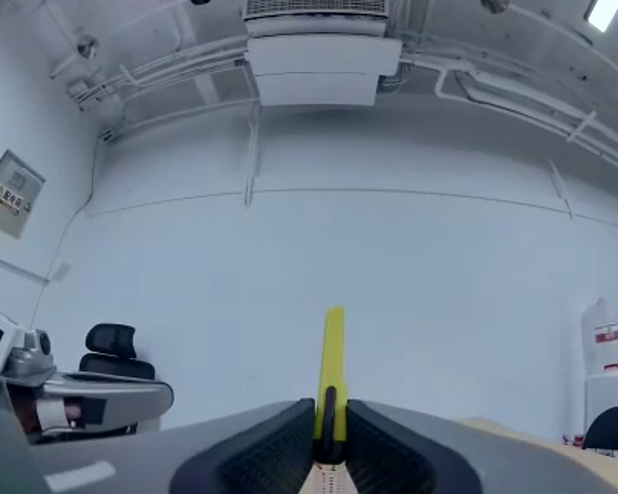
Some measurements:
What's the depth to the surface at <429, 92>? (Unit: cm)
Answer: 169.5 cm
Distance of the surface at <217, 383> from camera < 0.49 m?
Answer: no
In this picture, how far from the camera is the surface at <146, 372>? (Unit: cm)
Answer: 96.3 cm
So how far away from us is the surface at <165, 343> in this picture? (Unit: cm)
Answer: 112.3 cm
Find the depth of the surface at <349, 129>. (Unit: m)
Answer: 1.677 m
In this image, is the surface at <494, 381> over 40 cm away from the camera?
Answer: yes
